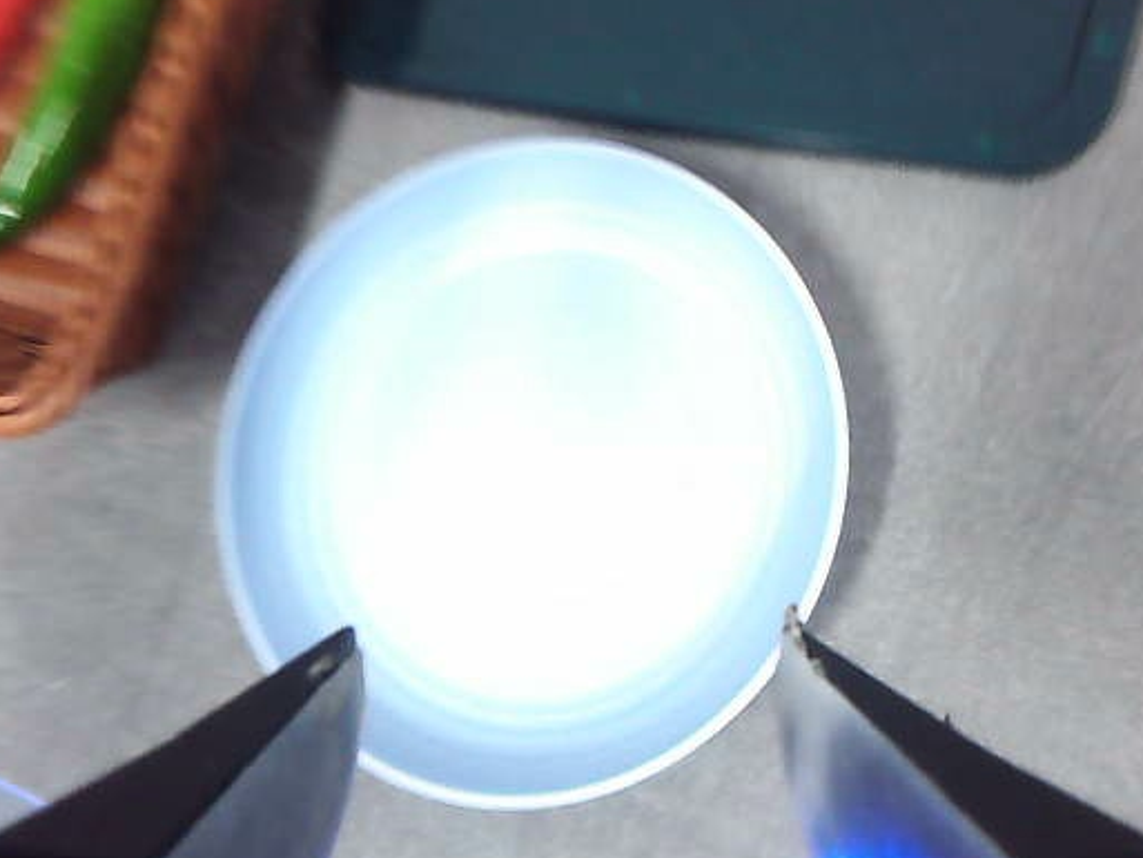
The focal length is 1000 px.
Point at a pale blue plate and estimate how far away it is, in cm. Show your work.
Position in the image: (533, 460)
Edge pixels: (314, 243), (757, 695)
Size in pixels = sqrt((757 - 314)^2 + (695 - 243)^2) = 633 px
Actual size ≈ 19.6 cm
Depth = focal length * actual size / size in pixels = 1000 * 19.6 / 633 = 31.0 cm
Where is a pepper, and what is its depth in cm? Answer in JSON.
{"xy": [70, 92], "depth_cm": 35.0}
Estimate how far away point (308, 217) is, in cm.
36.3
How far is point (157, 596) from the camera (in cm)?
35.9
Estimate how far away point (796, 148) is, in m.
0.31
